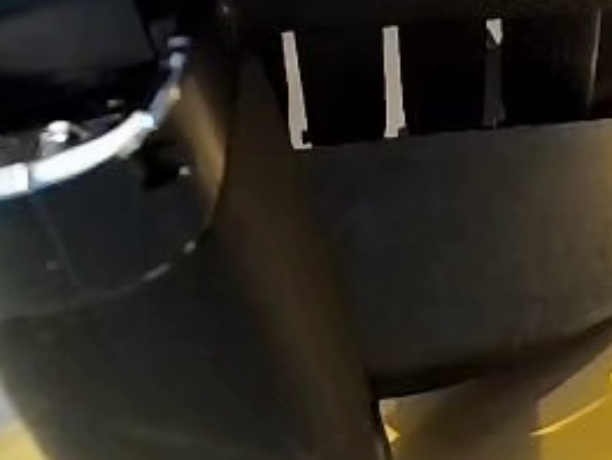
Which is nearer to us in this shot, point (166, 458) or point (457, 428)?
=> I'd say point (166, 458).
I want the one farther from the camera, point (471, 351) or point (289, 259).
=> Looks like point (471, 351).
Estimate the distance that separates point (145, 133) and point (471, 351).
=> I'd say 2.1 inches.
Can you tell how far point (375, 351) is from the camera?
=> Maybe 3.3 inches.
What's the distance between point (457, 428) and point (289, 259)?
=> The distance is about 2.6 inches.
For this image, determine the depth of point (145, 133).
=> Estimated at 2.0 inches.
